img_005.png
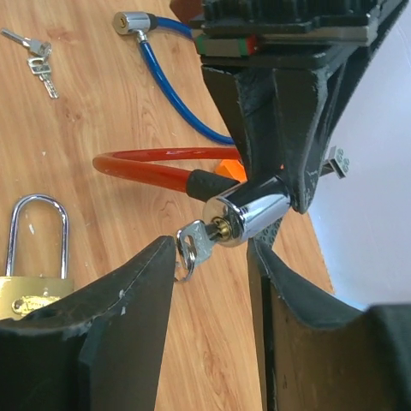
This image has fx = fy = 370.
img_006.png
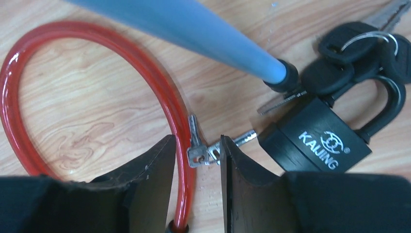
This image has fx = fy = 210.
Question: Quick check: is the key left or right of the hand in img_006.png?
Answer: right

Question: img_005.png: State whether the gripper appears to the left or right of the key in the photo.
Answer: right

